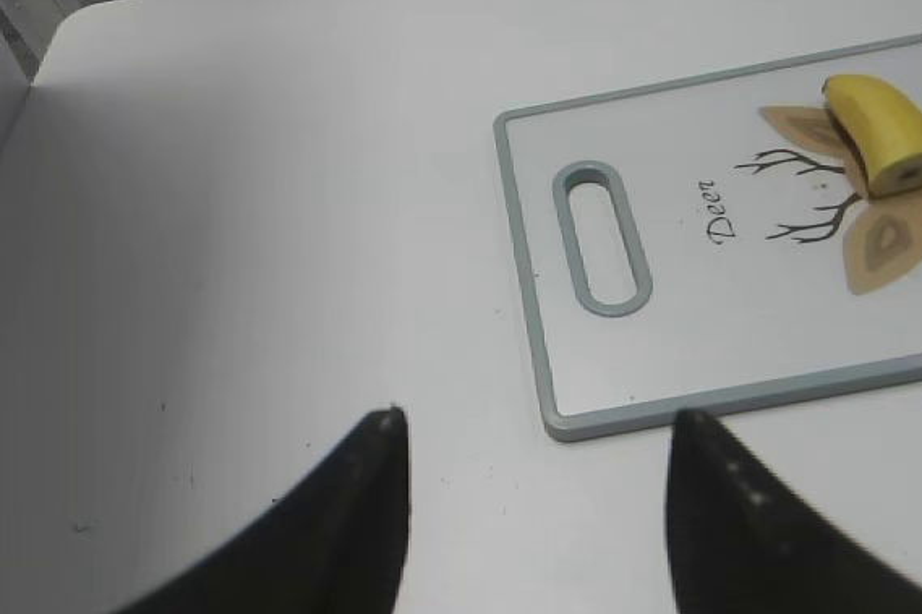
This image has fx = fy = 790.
The approach-axis offset between the TCP and the cutting board seen at (681, 363) is twenty-three centimetres.
The lateral offset of the cutting board seen at (681, 363) from the gripper fingertips is seven centimetres right.
